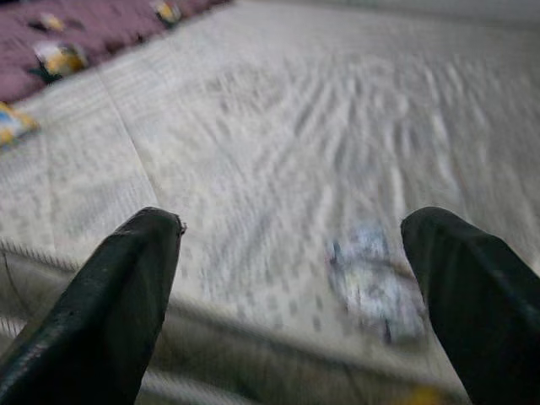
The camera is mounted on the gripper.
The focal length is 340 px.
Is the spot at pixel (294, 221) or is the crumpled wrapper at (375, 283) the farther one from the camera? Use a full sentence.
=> Depth comparison of the spot at pixel (294, 221) and the crumpled wrapper at (375, 283): the farther is the spot at pixel (294, 221).
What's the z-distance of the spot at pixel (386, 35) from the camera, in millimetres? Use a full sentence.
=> The camera is separated from the spot at pixel (386, 35) by 955 millimetres.
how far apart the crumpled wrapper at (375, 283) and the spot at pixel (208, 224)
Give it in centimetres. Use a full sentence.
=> The crumpled wrapper at (375, 283) and the spot at pixel (208, 224) are 16 centimetres apart.
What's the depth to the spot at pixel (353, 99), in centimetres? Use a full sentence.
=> The camera sees the spot at pixel (353, 99) at a depth of 59 centimetres.
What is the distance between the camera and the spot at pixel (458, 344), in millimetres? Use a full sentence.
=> From the viewpoint of this photo, the spot at pixel (458, 344) is 77 millimetres away.
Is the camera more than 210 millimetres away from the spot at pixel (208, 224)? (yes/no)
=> Yes.
